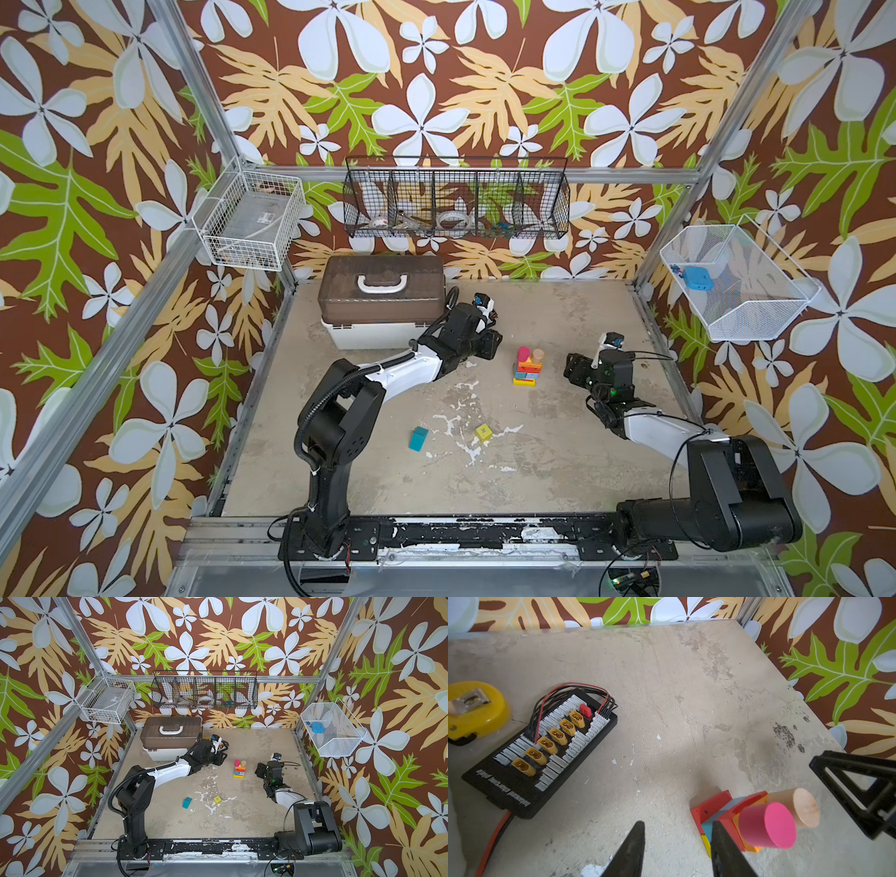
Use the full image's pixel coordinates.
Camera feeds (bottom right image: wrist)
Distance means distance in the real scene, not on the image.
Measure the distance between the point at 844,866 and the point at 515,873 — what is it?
1.443 ft

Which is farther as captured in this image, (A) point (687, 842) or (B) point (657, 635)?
(B) point (657, 635)

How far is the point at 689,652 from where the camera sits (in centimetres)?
37.1

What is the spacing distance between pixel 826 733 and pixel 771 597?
0.392m

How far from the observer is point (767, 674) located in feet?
1.412

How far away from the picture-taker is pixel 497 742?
19.4 cm

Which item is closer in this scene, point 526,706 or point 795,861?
point 526,706

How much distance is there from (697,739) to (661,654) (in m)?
0.183

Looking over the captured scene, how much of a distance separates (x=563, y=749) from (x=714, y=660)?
34.0 cm

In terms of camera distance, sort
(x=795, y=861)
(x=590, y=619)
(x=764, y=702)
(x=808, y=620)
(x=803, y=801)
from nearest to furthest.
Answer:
(x=803, y=801) < (x=795, y=861) < (x=590, y=619) < (x=764, y=702) < (x=808, y=620)

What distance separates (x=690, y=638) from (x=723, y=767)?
292 mm

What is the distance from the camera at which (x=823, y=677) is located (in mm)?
441

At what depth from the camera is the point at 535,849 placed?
169 millimetres

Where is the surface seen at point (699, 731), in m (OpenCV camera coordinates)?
(0.047, -0.008, 0.287)

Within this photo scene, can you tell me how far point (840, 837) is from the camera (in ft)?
0.934

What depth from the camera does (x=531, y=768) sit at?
0.177m

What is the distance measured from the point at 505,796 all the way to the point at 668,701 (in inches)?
8.91

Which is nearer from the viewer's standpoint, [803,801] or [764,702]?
[803,801]

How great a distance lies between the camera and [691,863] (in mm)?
203

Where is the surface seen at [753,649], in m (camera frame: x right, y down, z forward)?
(0.231, -0.228, 0.463)

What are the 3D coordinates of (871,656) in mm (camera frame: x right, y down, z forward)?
(446, -170, 359)

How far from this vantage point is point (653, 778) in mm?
231

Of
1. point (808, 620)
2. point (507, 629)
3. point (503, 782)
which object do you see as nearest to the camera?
point (503, 782)
